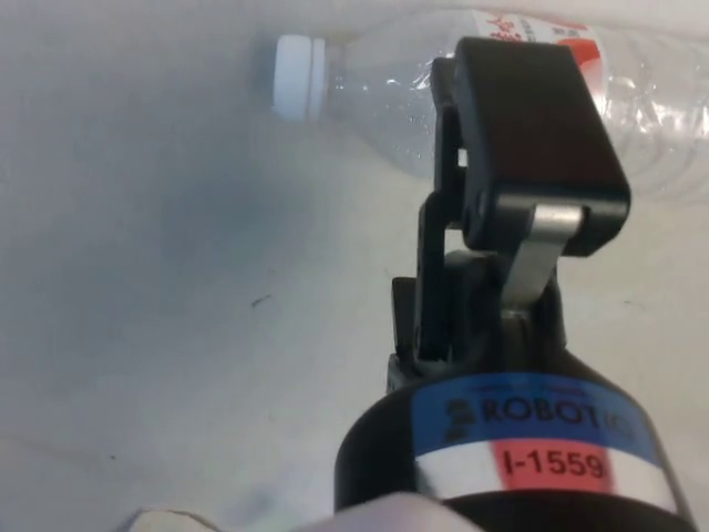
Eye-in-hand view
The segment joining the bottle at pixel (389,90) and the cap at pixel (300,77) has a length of 0.034 m.
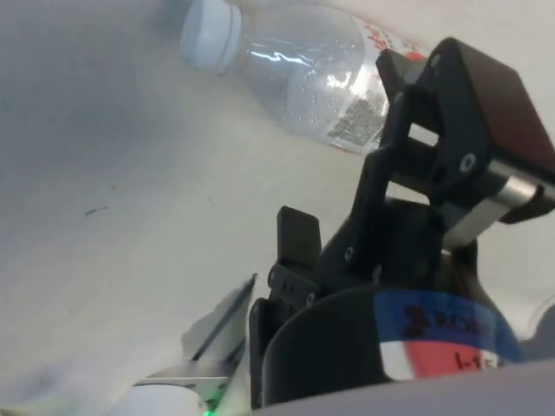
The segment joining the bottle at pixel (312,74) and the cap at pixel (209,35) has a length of 0.050 m.
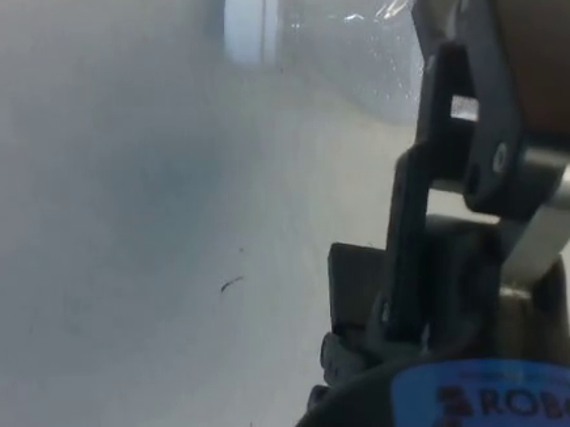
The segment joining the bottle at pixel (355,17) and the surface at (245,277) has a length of 0.182 m.
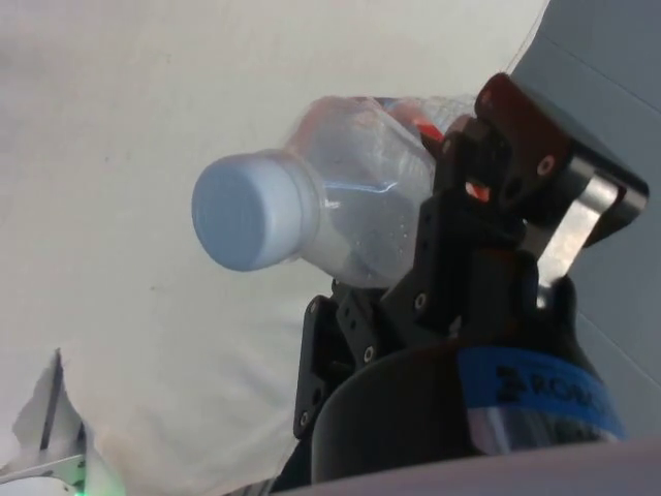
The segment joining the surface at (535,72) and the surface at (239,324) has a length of 0.918 m.
